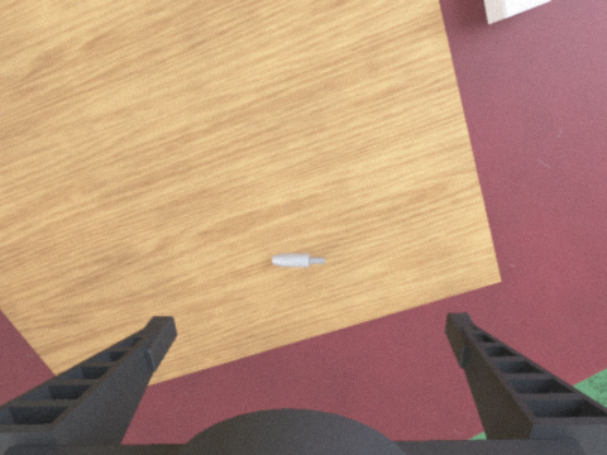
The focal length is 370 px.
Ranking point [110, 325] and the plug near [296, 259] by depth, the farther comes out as point [110, 325].
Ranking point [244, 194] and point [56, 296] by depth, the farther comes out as point [56, 296].
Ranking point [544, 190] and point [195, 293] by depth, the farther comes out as point [195, 293].
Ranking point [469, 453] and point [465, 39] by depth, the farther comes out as point [465, 39].
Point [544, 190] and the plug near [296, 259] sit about 171 mm from each other.
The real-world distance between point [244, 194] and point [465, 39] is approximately 162 mm.
